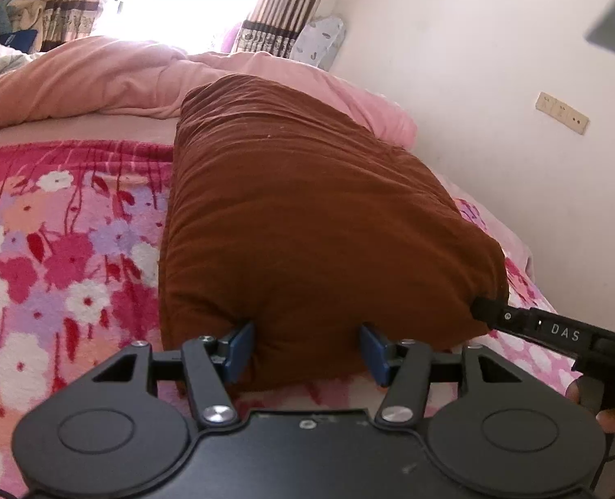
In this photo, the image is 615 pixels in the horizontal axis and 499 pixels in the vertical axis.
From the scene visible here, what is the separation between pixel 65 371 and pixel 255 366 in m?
0.12

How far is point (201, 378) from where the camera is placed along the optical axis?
7.5cm

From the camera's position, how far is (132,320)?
184 mm

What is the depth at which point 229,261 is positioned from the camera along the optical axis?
0.15m

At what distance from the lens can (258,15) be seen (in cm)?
180.0

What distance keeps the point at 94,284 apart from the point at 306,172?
0.18 metres

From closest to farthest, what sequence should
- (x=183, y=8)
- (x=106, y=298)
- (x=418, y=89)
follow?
1. (x=106, y=298)
2. (x=418, y=89)
3. (x=183, y=8)

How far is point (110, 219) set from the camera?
247mm

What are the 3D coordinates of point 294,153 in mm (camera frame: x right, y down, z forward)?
(-8, -63, 194)

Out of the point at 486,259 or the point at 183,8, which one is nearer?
the point at 486,259

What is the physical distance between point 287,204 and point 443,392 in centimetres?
18.1

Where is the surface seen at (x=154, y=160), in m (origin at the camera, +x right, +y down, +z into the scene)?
(-0.207, -0.122, 0.362)

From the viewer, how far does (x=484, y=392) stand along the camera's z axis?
6.1 cm

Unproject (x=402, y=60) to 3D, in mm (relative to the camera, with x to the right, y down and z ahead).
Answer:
(574, -1155, 1526)

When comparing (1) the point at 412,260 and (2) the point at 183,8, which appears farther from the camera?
(2) the point at 183,8

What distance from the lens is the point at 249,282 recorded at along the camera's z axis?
0.15 metres

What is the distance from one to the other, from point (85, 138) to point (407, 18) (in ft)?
6.35

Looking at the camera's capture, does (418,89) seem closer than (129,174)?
No

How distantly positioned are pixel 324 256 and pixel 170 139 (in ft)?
1.40

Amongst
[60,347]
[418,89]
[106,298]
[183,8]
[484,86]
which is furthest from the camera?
[183,8]

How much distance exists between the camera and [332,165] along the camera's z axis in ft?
0.62

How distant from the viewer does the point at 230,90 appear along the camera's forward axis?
263mm

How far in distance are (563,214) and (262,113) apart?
123.9cm
